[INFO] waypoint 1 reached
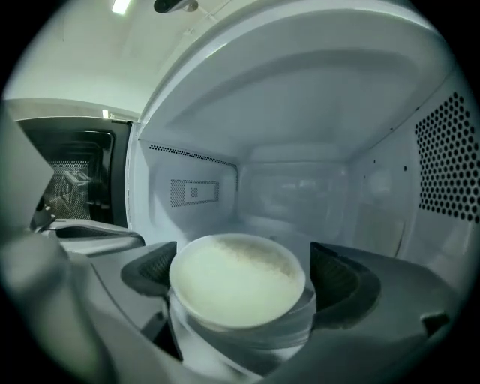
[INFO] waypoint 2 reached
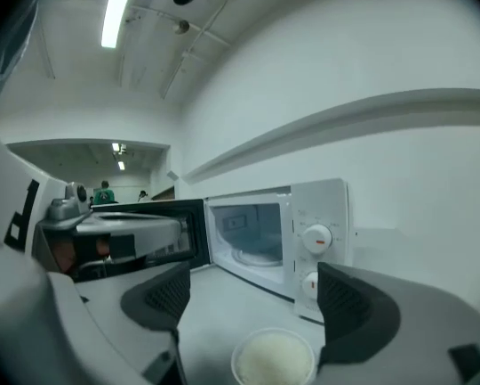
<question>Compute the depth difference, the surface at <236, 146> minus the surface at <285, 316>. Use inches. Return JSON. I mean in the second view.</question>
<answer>{"answer_in": 40.2}</answer>
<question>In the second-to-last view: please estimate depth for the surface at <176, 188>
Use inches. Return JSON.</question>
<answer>{"answer_in": 8.1}</answer>
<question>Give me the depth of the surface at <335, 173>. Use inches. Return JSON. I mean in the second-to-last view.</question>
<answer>{"answer_in": 7.5}</answer>
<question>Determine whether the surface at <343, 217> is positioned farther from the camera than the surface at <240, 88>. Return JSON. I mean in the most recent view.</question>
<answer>{"answer": false}</answer>
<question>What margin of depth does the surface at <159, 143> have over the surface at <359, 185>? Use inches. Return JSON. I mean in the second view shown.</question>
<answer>{"answer_in": 64.3}</answer>
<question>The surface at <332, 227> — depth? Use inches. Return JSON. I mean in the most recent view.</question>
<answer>{"answer_in": 5.9}</answer>
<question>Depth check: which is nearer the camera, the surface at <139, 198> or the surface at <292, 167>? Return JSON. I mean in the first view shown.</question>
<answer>{"answer": "surface at <139, 198>"}</answer>
